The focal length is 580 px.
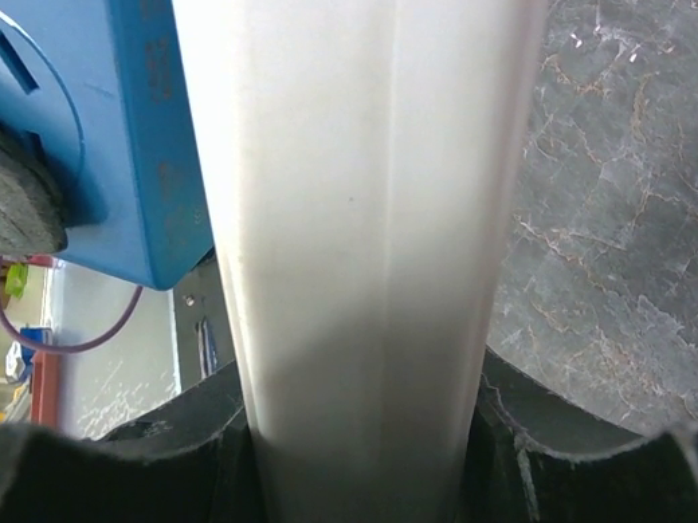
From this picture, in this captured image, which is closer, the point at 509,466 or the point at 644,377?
the point at 509,466

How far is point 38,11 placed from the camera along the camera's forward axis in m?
0.07

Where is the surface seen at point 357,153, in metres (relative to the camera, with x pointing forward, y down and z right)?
(0.058, -0.011, 0.001)

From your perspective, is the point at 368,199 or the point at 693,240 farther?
the point at 693,240

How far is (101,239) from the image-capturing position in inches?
3.62

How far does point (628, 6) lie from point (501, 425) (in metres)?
0.24

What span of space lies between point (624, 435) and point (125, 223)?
0.249 ft

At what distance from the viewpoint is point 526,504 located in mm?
59

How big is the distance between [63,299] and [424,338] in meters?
0.92

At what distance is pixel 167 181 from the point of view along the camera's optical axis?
88 millimetres

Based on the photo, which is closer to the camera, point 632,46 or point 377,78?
point 377,78

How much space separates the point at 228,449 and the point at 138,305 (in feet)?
1.97

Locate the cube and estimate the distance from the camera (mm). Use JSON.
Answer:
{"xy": [82, 67], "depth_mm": 75}

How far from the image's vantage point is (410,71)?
5.4 cm

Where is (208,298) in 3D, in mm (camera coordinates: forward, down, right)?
(502, 31, -119)

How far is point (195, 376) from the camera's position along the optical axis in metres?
0.49

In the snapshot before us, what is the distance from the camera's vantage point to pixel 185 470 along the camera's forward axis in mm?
54

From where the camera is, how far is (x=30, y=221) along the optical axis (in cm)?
8.4
